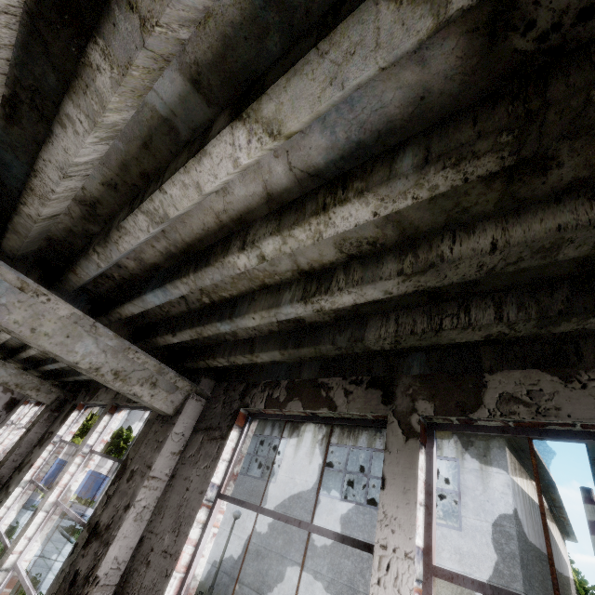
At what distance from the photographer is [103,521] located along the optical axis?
3.09 metres

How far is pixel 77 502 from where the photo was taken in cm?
2586

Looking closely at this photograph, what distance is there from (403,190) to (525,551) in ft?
41.9

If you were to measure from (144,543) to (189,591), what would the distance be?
2.18 feet

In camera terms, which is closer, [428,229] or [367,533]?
[428,229]

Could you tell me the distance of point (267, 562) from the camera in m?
11.9

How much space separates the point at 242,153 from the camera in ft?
4.36

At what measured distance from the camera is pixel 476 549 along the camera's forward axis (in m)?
8.67

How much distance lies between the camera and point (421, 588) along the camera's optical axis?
1.62 meters

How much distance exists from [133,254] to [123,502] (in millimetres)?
2604

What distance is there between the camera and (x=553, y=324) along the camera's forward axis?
5.10ft

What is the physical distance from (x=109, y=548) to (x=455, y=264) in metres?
3.79

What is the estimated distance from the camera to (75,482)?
4.98 meters

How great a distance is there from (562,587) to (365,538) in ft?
36.2

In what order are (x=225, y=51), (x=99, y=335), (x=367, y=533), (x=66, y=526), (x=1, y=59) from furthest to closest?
(x=66, y=526) > (x=367, y=533) > (x=99, y=335) > (x=1, y=59) > (x=225, y=51)

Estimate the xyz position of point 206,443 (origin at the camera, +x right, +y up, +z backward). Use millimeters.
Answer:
(-997, -1611, -3273)

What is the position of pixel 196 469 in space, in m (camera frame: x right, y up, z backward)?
(-1.05, -1.80, -3.10)

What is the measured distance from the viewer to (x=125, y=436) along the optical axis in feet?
138

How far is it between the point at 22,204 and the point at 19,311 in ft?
3.65

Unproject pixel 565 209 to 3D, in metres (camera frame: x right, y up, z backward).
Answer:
(1.09, 0.36, -1.21)

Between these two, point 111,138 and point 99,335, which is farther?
point 99,335

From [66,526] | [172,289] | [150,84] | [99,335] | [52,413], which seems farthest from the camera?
[66,526]

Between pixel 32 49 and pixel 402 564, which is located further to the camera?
pixel 402 564
